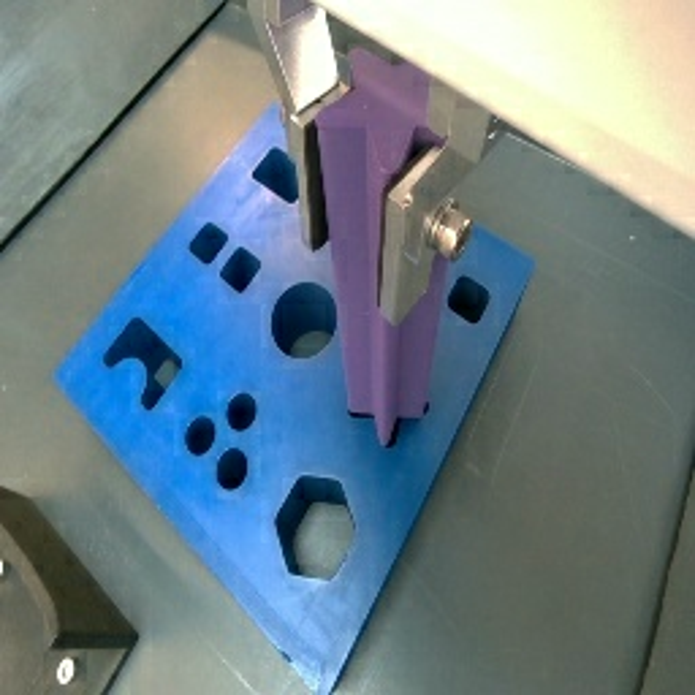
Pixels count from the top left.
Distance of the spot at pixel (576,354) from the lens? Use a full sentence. The camera's distance to the spot at pixel (576,354) comes out to 30.0 cm.
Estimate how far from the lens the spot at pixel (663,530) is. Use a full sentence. The z-distance from the camera to the spot at pixel (663,530) is 25.5 cm.
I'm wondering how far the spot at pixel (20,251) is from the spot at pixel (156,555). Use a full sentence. Taking depth into account, the spot at pixel (156,555) and the spot at pixel (20,251) are 26.1 cm apart.
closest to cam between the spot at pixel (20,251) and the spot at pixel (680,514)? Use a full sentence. From the camera's viewpoint, the closer of the spot at pixel (20,251) and the spot at pixel (680,514) is the spot at pixel (680,514).
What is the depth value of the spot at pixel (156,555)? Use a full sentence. The camera sees the spot at pixel (156,555) at a depth of 27.6 cm.
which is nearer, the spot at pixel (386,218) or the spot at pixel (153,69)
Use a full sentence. Looking at the spot at pixel (386,218) and the spot at pixel (153,69), the camera sits closer to the spot at pixel (386,218).
